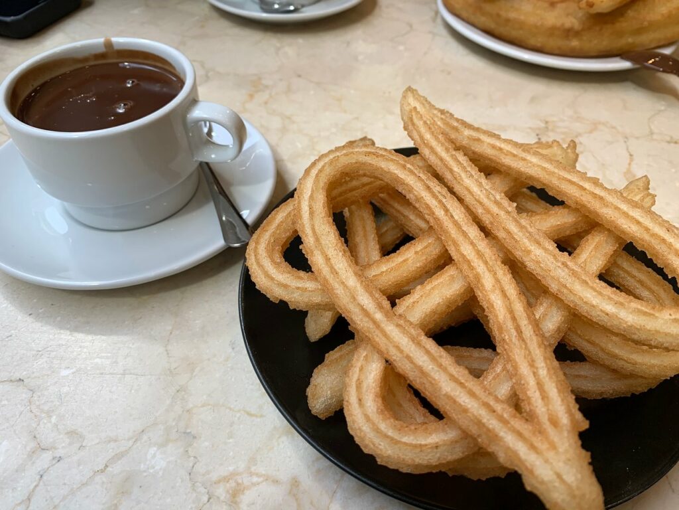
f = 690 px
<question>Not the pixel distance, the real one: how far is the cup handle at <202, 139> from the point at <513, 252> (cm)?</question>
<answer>15.7 centimetres</answer>
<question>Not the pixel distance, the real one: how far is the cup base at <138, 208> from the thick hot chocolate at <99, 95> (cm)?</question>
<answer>5.5 centimetres</answer>
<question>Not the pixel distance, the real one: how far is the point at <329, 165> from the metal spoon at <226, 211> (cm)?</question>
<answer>6.3 centimetres</answer>
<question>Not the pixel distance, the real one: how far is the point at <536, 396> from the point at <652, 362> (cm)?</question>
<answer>5.2 centimetres</answer>
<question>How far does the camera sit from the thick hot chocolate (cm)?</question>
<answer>32.3 centimetres</answer>
